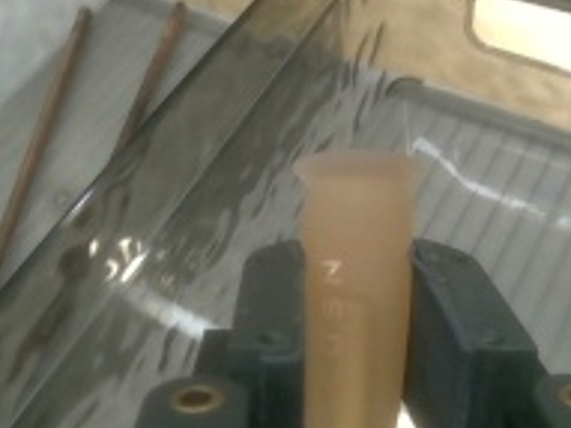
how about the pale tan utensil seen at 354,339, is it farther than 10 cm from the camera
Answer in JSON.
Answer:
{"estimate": false}
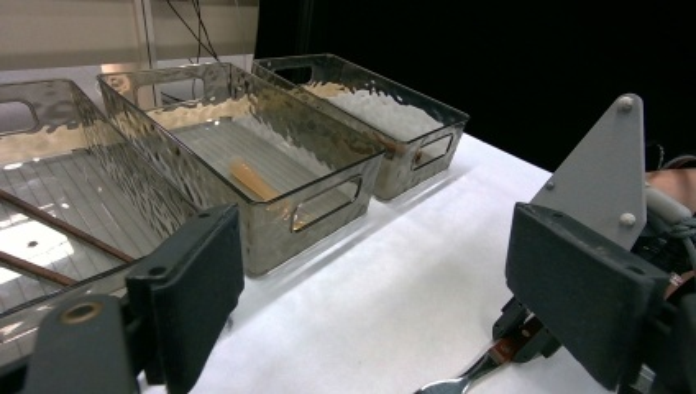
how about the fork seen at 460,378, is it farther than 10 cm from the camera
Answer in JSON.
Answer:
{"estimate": true}
